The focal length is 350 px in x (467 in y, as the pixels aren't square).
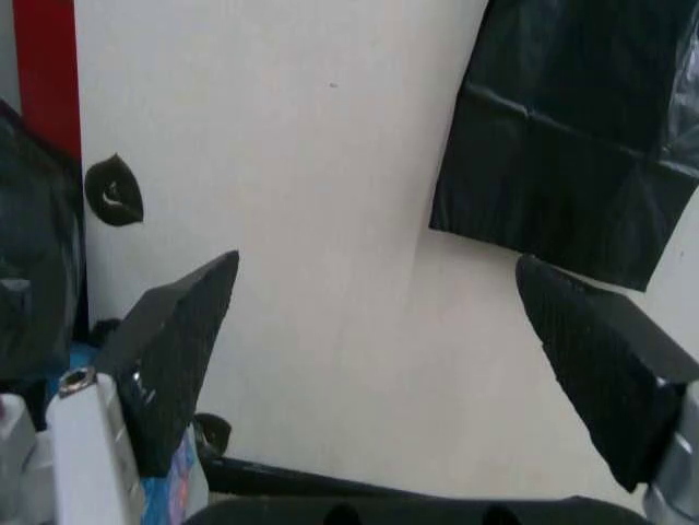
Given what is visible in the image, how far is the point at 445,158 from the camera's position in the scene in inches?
15.81

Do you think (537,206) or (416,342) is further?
(416,342)

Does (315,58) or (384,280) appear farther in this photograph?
(384,280)

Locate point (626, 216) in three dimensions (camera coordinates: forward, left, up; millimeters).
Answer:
(425, -341, 46)

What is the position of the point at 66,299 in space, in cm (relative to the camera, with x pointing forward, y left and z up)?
(34.3, 27.9, -2.4)

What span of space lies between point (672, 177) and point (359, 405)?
0.455m

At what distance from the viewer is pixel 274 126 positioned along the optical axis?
41.3cm

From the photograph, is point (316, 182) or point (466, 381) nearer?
point (316, 182)

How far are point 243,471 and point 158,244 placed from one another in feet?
0.991

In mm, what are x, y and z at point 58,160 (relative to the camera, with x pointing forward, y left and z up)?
(404, 337, 93)

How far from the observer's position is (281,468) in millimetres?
579

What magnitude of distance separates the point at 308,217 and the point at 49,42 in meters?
0.358

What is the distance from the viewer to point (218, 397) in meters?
0.531

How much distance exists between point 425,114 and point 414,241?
0.120 m

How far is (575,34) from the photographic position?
363 mm

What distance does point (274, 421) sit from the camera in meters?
0.548

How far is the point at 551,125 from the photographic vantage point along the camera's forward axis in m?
0.392

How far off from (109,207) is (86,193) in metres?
0.028

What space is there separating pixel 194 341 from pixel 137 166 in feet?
1.329

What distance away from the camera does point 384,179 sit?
435 mm

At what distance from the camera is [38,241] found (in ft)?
1.080
